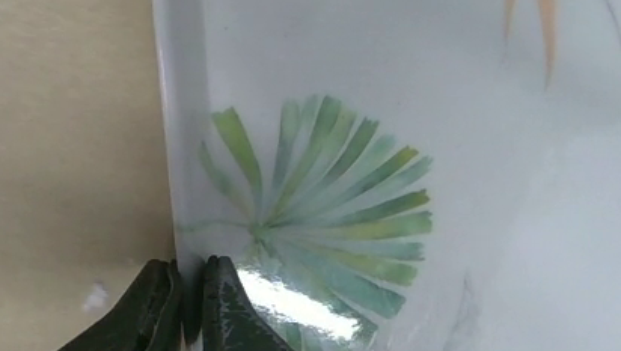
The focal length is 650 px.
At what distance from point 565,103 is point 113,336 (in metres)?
0.124

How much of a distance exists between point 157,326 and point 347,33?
82 mm

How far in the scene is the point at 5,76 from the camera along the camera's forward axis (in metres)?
0.129

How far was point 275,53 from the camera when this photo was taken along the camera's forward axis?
14.7 cm

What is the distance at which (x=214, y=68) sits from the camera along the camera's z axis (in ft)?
0.477

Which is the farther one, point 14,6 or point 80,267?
point 80,267

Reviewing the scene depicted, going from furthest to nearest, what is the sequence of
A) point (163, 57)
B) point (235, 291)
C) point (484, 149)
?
1. point (484, 149)
2. point (163, 57)
3. point (235, 291)

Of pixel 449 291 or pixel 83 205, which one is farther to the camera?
pixel 449 291

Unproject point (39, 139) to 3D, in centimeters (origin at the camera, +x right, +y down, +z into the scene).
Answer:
(-6.0, -0.8, 13.6)

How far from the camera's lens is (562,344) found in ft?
0.599

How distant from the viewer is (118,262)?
0.496 ft

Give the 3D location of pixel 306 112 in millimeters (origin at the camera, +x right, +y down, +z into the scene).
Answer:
(-1, -15, 152)

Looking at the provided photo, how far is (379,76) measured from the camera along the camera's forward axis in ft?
0.503

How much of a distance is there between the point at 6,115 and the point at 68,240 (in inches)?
1.28

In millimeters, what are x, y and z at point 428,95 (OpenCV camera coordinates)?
(27, -19, 157)

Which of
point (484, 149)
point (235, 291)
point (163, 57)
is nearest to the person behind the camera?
point (235, 291)

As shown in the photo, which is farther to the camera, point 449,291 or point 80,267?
point 449,291

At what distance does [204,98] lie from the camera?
14.6 centimetres

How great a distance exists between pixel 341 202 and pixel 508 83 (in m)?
0.049

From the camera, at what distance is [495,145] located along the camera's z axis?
165 millimetres

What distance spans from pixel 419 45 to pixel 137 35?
6.4 centimetres

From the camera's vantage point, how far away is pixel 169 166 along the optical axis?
0.147m
